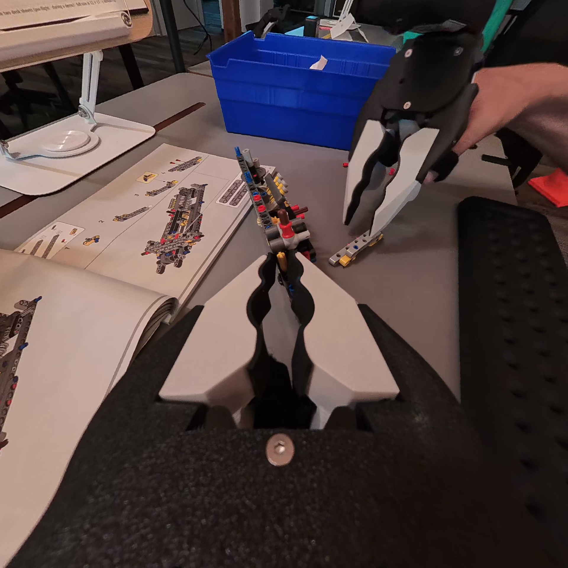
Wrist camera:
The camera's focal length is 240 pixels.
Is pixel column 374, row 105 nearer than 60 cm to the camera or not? Yes
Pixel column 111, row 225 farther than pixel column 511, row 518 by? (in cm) Looks like 22.6 cm.
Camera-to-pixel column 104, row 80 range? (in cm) Somewhere near 240.6 cm.
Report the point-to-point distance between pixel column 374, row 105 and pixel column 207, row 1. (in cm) They're about 634.3 cm apart.
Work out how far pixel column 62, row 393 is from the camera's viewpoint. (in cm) Somewhere near 16.0 cm.
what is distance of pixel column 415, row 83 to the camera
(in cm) 20.3 cm, roughly.
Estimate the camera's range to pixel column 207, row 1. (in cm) 416.8 cm from the camera.
